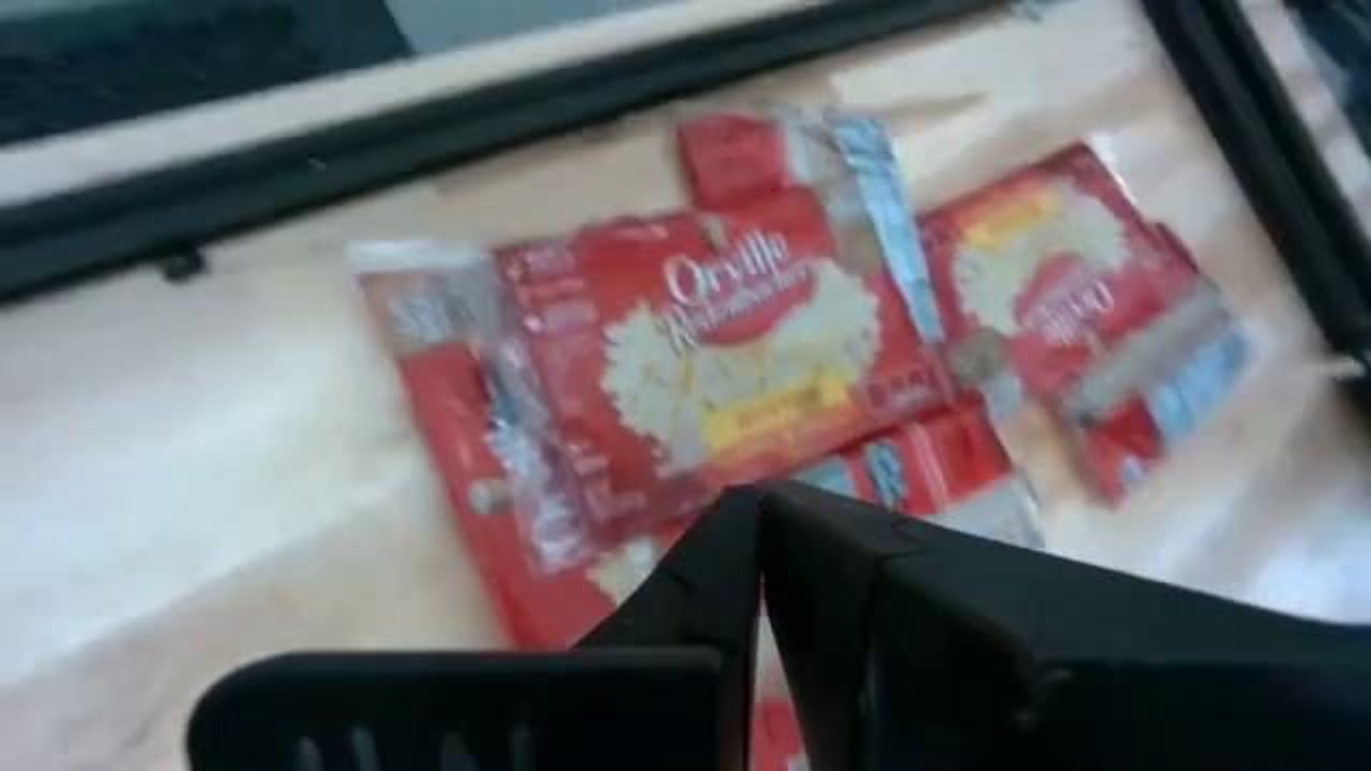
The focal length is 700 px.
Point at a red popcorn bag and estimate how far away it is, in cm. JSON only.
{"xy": [1059, 275], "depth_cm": 32.5}
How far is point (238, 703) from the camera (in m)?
0.037
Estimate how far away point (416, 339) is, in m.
0.216
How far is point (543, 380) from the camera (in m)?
0.220
